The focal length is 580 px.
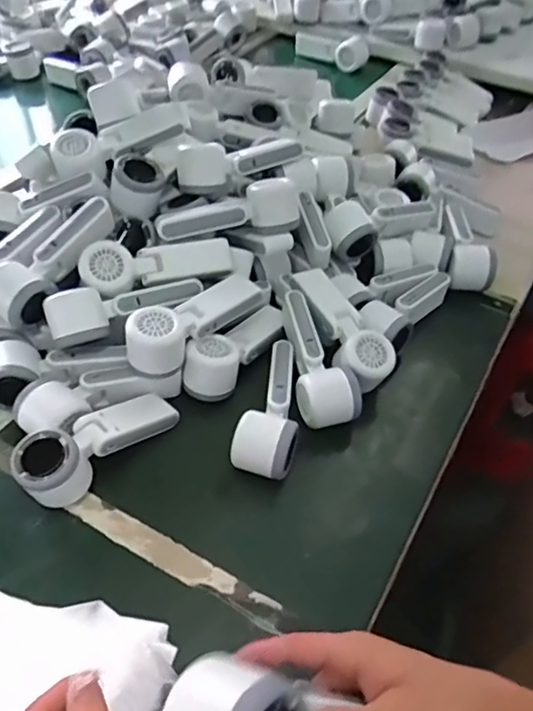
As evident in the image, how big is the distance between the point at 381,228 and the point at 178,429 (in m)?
0.37

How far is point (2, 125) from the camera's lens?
1.20 m

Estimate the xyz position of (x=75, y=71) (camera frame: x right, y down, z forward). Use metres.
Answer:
(-0.362, -0.532, 1.148)

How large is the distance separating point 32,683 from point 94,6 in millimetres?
1401

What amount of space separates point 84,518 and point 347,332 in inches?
13.25

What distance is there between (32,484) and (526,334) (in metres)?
0.94

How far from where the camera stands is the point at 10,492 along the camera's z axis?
540 millimetres

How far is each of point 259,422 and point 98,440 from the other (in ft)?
0.50

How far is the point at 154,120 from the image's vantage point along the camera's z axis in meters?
0.77

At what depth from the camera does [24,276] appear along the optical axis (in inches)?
24.31

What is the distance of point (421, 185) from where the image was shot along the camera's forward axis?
0.90 m

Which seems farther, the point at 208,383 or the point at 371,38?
the point at 371,38

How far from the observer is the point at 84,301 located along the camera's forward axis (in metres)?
0.62

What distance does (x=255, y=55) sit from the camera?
1.46 meters

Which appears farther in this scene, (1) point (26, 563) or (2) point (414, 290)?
(2) point (414, 290)

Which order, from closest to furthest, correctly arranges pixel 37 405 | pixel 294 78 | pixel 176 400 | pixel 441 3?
pixel 37 405 < pixel 176 400 < pixel 294 78 < pixel 441 3

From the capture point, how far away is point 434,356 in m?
0.68

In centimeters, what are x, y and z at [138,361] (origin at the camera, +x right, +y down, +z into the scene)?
(-12.9, 0.7, 58.4)

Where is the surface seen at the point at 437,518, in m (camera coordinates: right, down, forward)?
(0.361, 0.345, 1.199)

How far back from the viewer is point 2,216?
71.2 cm

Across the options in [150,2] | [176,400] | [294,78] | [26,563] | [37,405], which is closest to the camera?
[26,563]

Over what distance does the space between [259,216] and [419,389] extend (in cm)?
27.4

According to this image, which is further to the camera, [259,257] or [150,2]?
[150,2]
